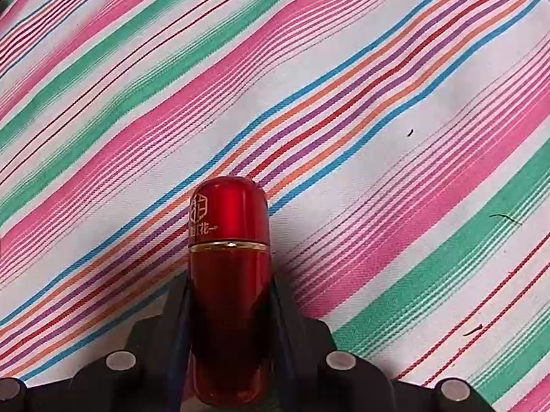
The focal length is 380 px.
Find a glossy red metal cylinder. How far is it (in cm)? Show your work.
Location: (229, 210)
Edges: (192, 291), (267, 291)
Size in the image = 267 - 192 = 75 px
Physical size ≈ 2.2 cm
Depth = focal length * physical size / size in the image = 380 * 2.2 / 75 = 11.1 cm
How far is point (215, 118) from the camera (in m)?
0.154
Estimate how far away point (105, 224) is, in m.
0.155
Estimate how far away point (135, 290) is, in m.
0.141
